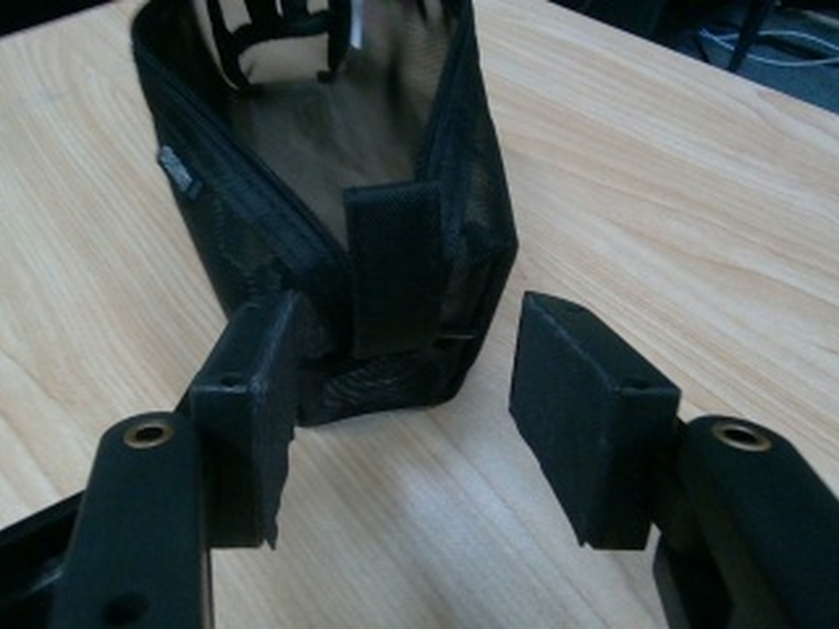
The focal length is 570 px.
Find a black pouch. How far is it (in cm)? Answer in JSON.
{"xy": [329, 158], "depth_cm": 24.3}
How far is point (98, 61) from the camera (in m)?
0.312
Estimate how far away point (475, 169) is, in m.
0.134
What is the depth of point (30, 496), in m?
0.158
